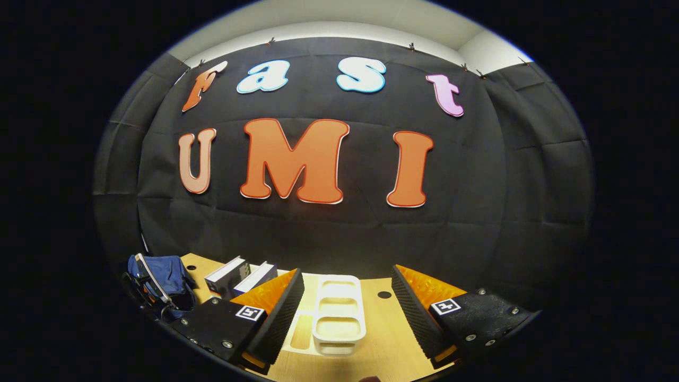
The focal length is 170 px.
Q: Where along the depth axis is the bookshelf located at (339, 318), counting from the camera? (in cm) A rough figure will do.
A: 26 cm.
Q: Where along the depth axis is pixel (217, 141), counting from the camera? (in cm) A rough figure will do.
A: 49 cm.
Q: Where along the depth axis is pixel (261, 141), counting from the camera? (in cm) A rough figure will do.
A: 50 cm.
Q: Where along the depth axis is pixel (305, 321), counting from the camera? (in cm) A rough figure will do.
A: 35 cm.
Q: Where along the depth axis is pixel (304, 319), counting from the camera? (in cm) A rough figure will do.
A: 36 cm.
